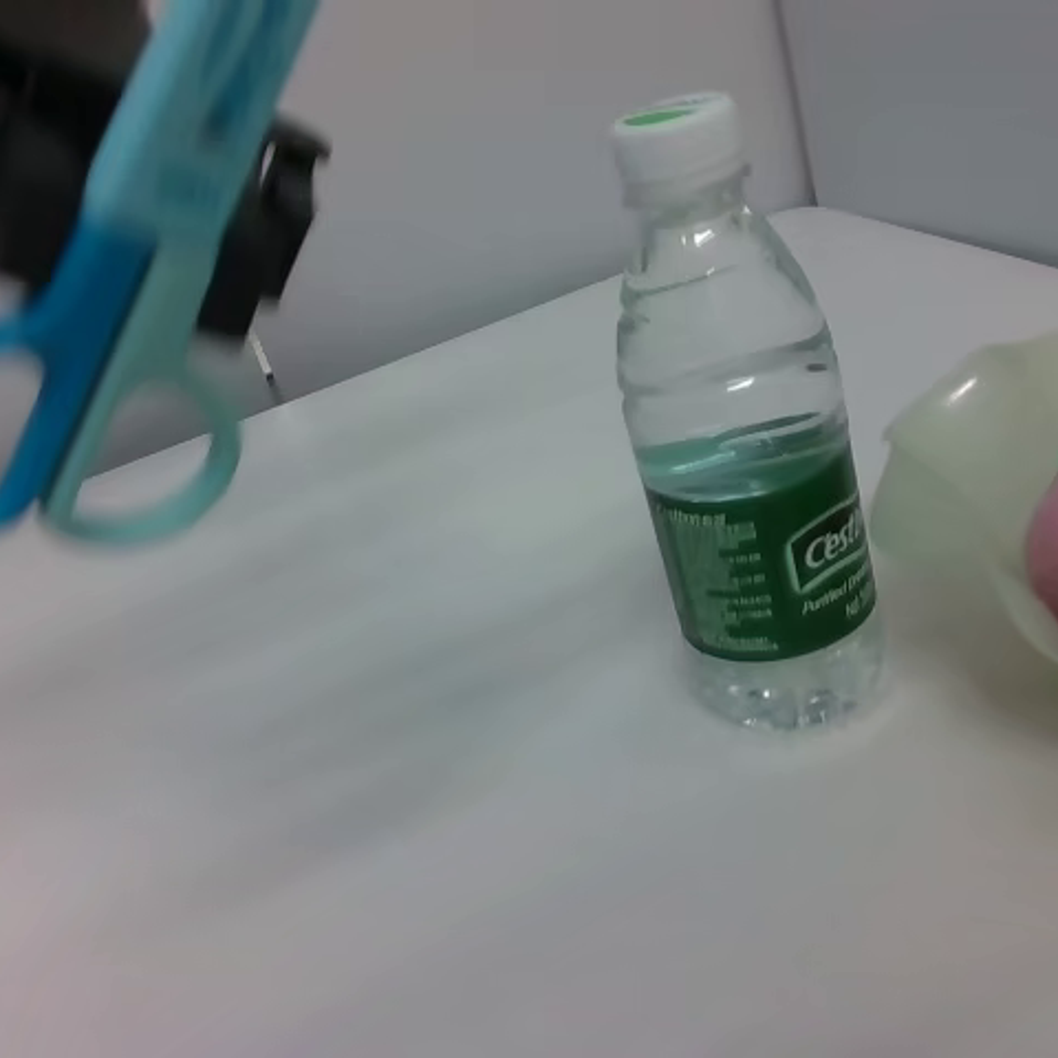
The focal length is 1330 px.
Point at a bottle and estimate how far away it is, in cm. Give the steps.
Location: (728, 364)
Edge pixels: (673, 99), (798, 728)
Size in pixels = sqrt((798 - 673)^2 + (728 - 99)^2) = 641 px
Actual size: about 17.9 cm
Distance = focal length * actual size / size in pixels = 1330 * 17.9 / 641 = 37.1 cm
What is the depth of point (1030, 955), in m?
0.303
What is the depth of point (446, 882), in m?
0.377
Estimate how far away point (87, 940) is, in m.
0.396
